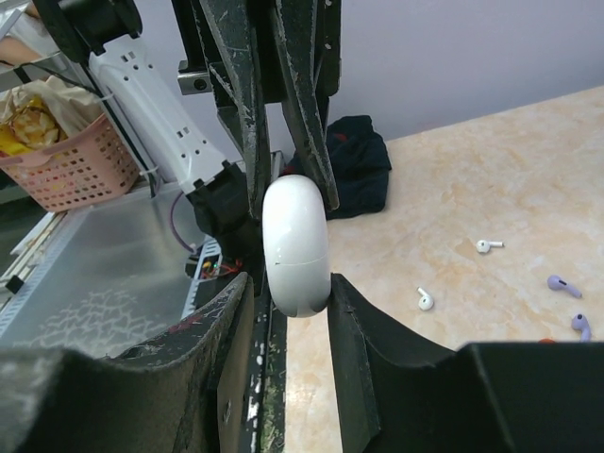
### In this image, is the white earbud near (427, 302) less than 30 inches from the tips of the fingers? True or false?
true

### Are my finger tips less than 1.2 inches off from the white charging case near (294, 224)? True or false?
false

